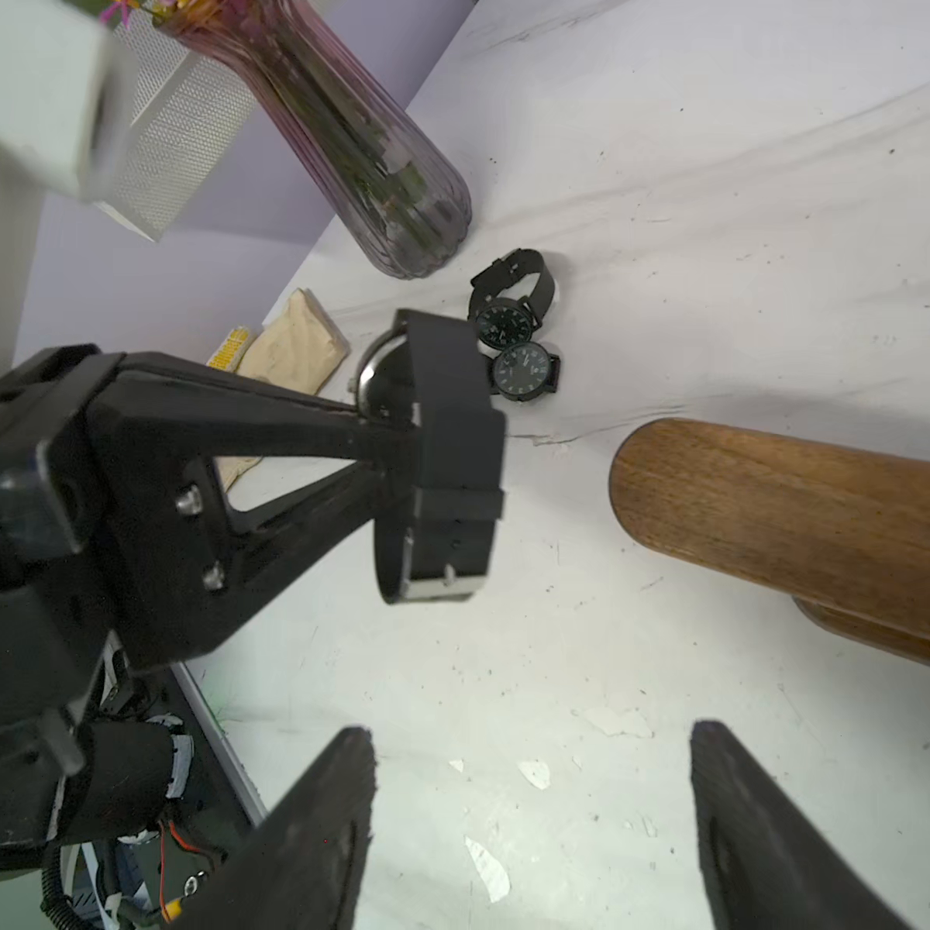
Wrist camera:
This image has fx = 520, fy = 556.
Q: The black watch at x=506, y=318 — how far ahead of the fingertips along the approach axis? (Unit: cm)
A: 29.0 cm
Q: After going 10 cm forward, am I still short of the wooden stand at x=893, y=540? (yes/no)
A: No
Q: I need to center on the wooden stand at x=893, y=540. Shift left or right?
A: Right
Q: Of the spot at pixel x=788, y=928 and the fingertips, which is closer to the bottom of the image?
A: The spot at pixel x=788, y=928
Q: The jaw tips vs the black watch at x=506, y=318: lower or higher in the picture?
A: Lower
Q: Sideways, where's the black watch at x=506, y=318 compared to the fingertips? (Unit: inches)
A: Left by 0.6 in
